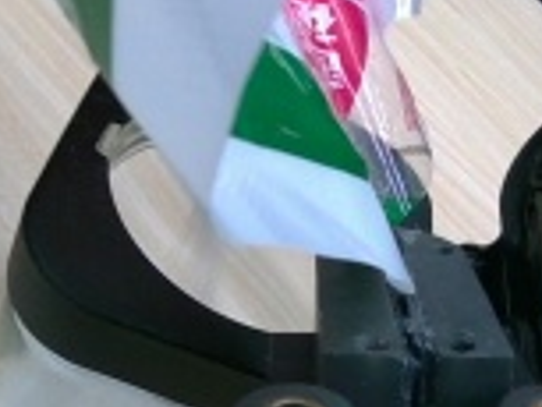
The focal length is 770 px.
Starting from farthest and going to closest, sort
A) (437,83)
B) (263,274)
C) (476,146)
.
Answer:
(437,83) > (476,146) > (263,274)

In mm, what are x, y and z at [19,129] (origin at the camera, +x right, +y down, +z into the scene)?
(-77, -23, 242)

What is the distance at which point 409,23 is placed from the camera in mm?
415

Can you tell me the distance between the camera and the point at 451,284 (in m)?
0.097

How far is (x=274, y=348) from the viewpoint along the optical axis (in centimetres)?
10.3

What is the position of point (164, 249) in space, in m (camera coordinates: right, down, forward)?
(-0.032, 0.014, 0.235)

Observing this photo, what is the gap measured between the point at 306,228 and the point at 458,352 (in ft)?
0.075

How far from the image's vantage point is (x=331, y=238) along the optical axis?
0.303 ft

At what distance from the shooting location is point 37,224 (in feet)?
0.386

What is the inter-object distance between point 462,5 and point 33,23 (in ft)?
0.907

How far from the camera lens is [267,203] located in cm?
8.8

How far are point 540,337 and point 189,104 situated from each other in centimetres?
8.3

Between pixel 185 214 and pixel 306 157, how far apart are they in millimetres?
164

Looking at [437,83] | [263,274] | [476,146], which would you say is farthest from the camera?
[437,83]

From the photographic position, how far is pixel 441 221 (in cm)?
30.8

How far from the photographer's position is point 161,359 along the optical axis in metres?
0.114

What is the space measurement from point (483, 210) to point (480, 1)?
204 mm

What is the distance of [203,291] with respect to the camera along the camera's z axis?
23.1cm

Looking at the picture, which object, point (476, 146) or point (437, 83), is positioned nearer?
point (476, 146)

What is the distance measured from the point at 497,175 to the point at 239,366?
0.264m

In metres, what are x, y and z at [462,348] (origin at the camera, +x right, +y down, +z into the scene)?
(0.021, 0.016, 0.081)

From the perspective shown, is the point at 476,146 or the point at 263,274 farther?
the point at 476,146
